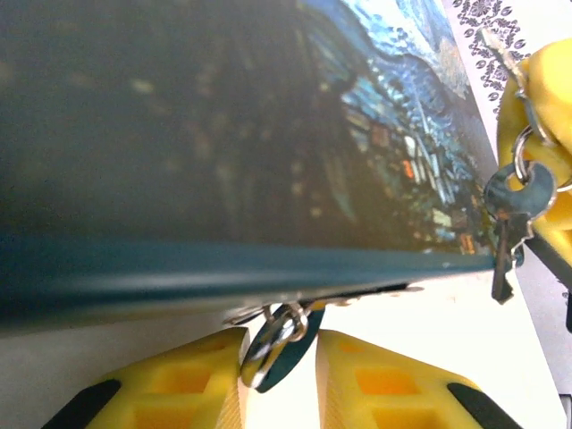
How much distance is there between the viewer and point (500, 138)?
80 millimetres

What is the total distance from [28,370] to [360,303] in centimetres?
13.4

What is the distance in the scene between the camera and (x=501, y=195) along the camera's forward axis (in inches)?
3.19

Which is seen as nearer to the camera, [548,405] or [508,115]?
[508,115]

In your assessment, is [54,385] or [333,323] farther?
[333,323]

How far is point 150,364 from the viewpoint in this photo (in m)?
0.070

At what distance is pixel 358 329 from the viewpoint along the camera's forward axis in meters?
0.161

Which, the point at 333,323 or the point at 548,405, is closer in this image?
the point at 333,323

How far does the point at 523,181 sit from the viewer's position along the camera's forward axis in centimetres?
7.9

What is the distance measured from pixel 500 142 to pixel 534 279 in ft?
1.859

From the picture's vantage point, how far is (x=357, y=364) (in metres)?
0.071

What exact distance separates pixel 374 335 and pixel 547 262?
0.091 m

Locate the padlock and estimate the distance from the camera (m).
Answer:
(267,353), 0.075 m

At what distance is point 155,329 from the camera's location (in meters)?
0.094

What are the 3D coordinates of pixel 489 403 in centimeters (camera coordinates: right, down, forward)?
(3.5, 3.1, 5.8)

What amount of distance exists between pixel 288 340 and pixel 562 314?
23.79 inches

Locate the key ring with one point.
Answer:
[516, 148]

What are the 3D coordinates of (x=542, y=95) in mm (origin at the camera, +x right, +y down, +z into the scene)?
(51, -24, 68)

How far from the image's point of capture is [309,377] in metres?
0.130
